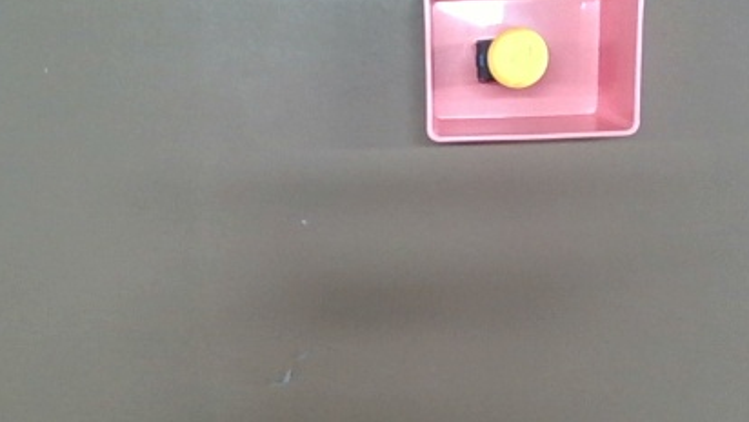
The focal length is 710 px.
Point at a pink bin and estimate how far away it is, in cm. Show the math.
Location: (624, 57)
Edges: (426, 59), (640, 53)
Size in pixels = sqrt((640 - 426)**2 + (59 - 53)**2) = 214 px
True size ~ 15.5 cm
Depth = focal length * true size / size in pixels = 710 * 15.5 / 214 = 51.4 cm
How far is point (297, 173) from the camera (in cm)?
55.8
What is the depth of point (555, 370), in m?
0.590
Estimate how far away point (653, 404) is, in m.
0.596
